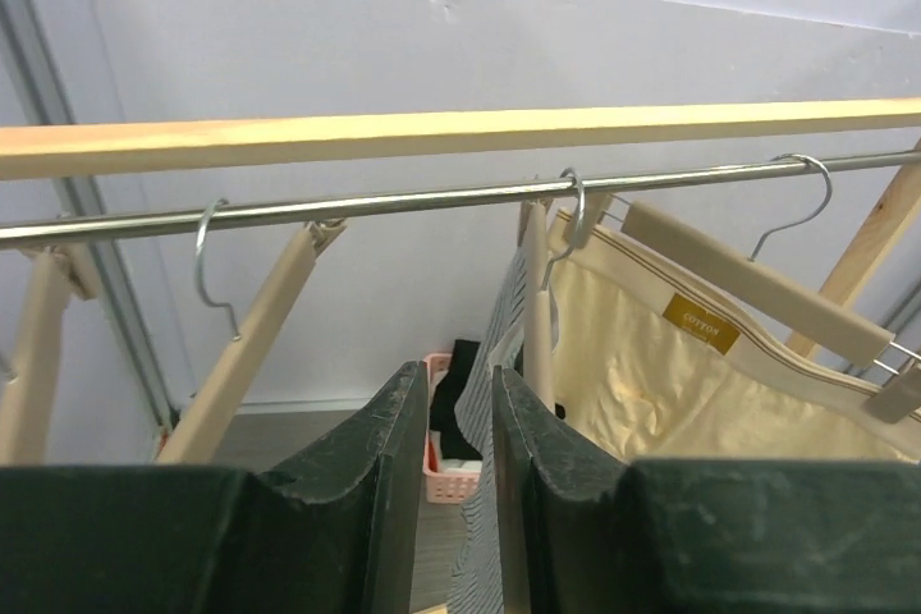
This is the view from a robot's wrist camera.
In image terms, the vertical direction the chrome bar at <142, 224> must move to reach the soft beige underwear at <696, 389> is down.
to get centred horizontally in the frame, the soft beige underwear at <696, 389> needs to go left.
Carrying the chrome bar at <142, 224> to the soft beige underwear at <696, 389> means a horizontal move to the right in the frame.
